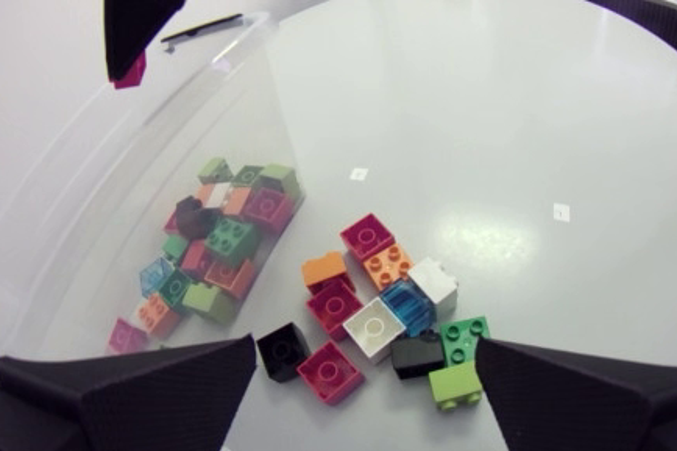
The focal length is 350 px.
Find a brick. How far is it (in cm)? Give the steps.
Location: (379, 319)
Edge pixels: (357, 345), (392, 314)
Span in the image = sqrt((392 - 357)**2 + (345 - 314)**2) = 47 px
Actual span ~ 3.1 cm
Depth = focal length * actual span / span in the image = 350 * 3.1 / 47 = 23.1 cm
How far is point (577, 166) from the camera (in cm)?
29.6
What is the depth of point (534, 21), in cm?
48.8
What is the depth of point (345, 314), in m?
0.249
